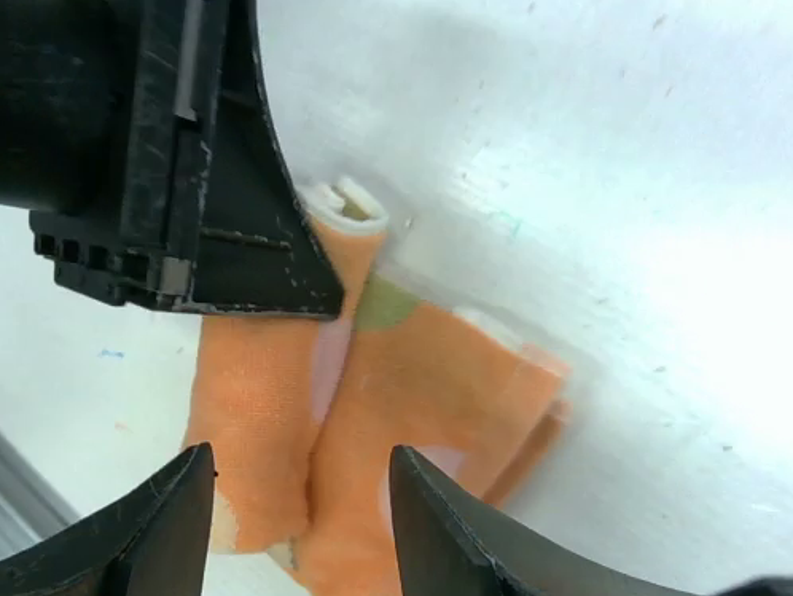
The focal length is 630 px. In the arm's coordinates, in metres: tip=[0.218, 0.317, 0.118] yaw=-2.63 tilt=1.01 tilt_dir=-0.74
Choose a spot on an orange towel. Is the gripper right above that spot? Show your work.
Orange towel: at (266, 380)
Spot straight below the gripper: (427, 445)
Error right in the picture ~ -0.042 m
Error up in the picture ~ 0.023 m
Picture right, in the arm's axes = (cos(yaw), sin(yaw)) = (cos(-2.63), sin(-2.63)) = (-0.872, -0.490)
Picture up, in the arm's axes = (-sin(yaw), cos(yaw)) = (0.490, -0.872)
Move = error right * picture right + error up * picture up = -0.042 * (-0.872, -0.490) + 0.023 * (0.490, -0.872) = (0.048, 0.001) m
Target = tip + move = (0.218, 0.317) + (0.048, 0.001) = (0.266, 0.318) m
Length of the move = sqrt(0.048**2 + 0.001**2) = 0.048 m
Lined up (within 0.02 m)? 0.048 >= 0.02, so no
